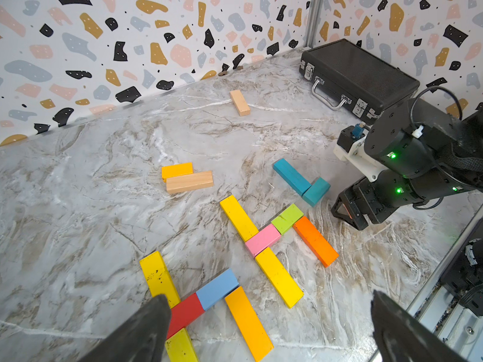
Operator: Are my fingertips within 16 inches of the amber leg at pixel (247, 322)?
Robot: yes
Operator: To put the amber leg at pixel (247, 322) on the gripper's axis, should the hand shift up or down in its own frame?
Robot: down
